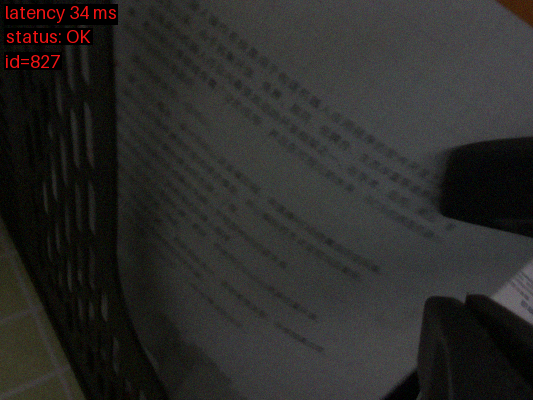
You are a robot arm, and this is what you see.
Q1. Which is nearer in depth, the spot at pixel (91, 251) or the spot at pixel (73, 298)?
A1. the spot at pixel (91, 251)

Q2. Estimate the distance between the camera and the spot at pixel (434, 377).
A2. 0.105m

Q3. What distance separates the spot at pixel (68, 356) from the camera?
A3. 0.313m

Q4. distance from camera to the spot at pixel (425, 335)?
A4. 0.113m

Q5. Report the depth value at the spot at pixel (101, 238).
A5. 0.226m

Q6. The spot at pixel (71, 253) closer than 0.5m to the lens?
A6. yes

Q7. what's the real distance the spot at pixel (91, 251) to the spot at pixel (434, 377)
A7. 0.179m

